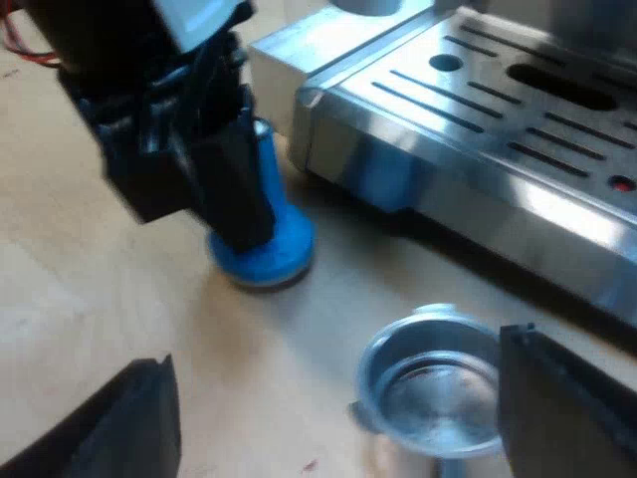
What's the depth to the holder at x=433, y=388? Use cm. The holder at x=433, y=388 sits about 23.1 cm away.
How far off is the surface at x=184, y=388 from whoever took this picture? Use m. 0.253 m.
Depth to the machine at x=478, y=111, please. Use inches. I'd say 11.4 in.
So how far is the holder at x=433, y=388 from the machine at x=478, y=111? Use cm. It's about 13.5 cm.
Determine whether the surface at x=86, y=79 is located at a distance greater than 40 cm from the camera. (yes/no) No.
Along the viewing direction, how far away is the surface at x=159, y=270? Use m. I'd say 0.302 m.
